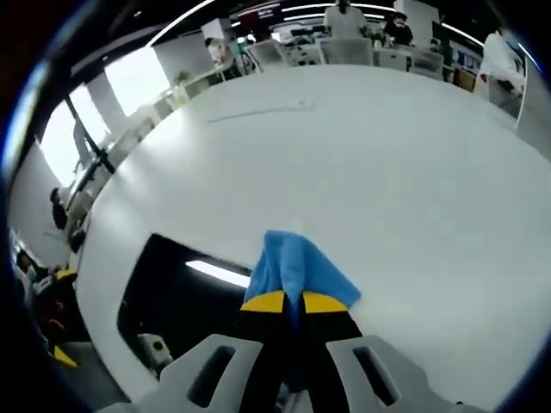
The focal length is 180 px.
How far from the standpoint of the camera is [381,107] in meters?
0.29

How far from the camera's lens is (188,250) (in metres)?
0.17

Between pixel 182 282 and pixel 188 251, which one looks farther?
pixel 188 251

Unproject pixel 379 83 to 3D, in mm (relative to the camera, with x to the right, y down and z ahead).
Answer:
(276, -376, 389)

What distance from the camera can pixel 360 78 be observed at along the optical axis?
43.0 centimetres

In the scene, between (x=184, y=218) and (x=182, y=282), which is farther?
(x=184, y=218)

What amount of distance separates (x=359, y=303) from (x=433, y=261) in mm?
79

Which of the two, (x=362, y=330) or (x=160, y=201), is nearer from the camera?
(x=362, y=330)

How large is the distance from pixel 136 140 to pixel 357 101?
4817 mm

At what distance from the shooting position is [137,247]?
0.20m

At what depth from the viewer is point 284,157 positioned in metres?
0.24

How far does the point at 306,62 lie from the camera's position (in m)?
1.60

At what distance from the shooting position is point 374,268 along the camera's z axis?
0.431 ft

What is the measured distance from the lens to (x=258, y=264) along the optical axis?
137mm

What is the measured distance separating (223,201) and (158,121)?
186.16 inches

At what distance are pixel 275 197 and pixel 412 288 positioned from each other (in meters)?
0.16

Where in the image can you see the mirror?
[181,301]

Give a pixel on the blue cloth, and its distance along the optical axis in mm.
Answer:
(298,267), 115 mm

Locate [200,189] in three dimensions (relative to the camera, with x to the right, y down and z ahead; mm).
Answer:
(-121, -30, 237)
